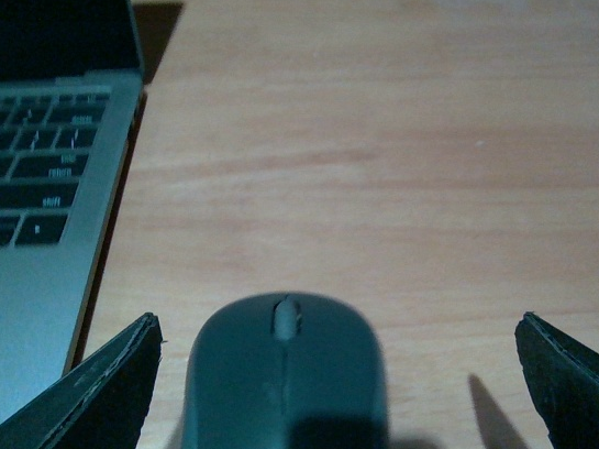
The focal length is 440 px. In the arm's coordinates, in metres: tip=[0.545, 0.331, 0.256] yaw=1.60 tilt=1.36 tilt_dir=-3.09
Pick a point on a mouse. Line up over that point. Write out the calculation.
Mouse: at (286, 394)
Where the gripper would land: (334, 369)
Error right in the picture ≈ -0.011 m
Error up in the picture ≈ -0.008 m
Picture right, in the arm's axes = (cos(yaw), sin(yaw)) = (cos(1.60), sin(1.60)) = (-0.029, 1.000)
Picture up, in the arm's axes = (-sin(yaw), cos(yaw)) = (-1.000, -0.029)
Move = error right · picture right + error up · picture up = -0.011 · (-0.029, 1.000) + (-0.008) · (-1.000, -0.029) = (0.008, -0.011) m
Target = tip + move = (0.545, 0.331) + (0.008, -0.011) = (0.553, 0.320) m
Length of the move = √(0.008² + (-0.011)²) = 0.014 m
Already lined up (within 0.02 m)? 0.014 < 0.02, so yes
